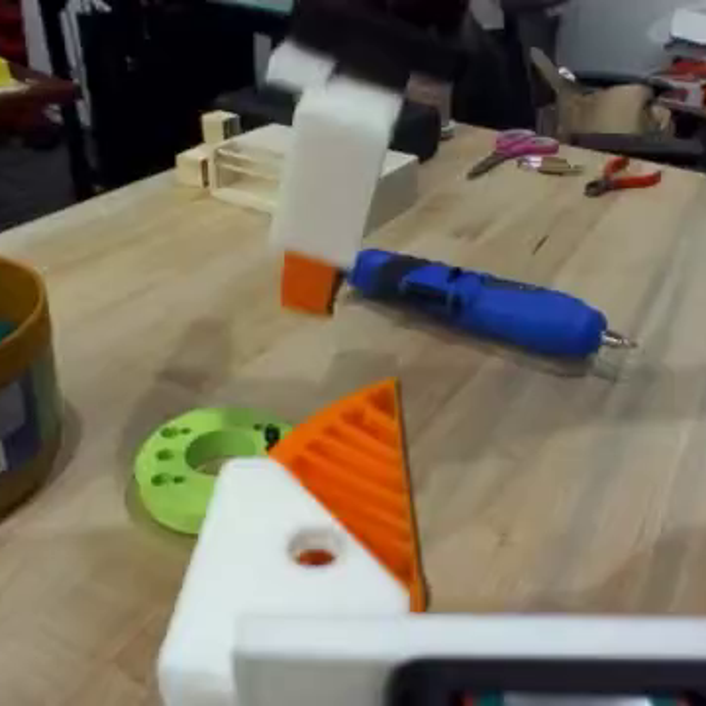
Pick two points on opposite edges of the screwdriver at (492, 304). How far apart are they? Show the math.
True size ≈ 4.3 cm
Edges: (484, 335), (500, 279)
Size in the image = √((500 - 484)² + (335 - 279)²) = 58 px
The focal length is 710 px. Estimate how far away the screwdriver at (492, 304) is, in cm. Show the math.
Depth = focal length × true size / size in the image = 710 × 4.3 / 58 = 52.6 cm
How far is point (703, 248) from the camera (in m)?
0.709
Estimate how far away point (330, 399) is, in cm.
46.3
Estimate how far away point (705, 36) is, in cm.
205.9
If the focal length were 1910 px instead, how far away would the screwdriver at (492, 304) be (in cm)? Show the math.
Depth = focal length × true size / size in the image = 1910 × 4.3 / 58 = 141.6 cm
